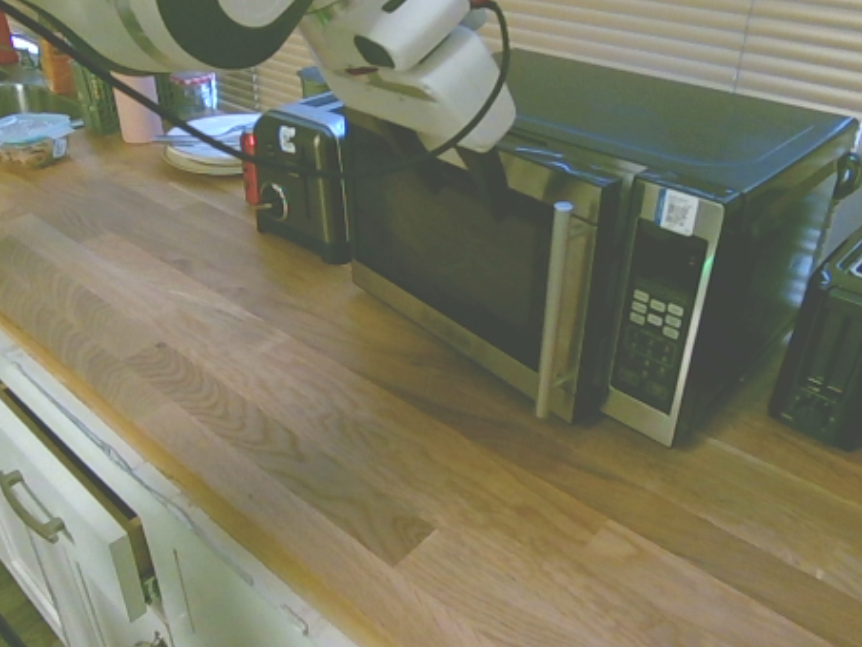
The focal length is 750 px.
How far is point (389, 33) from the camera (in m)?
0.457
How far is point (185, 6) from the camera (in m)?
0.388
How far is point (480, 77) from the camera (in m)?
0.476
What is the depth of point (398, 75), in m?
0.486
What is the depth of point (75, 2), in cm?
45.3
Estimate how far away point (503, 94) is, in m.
0.490
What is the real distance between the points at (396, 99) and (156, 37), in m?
0.186
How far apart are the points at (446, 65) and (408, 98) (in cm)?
6.7
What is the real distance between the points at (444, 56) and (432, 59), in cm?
0.8
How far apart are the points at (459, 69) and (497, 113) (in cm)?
4.1
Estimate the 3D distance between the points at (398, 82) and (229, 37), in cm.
15.2
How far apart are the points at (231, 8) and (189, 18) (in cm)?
2.2
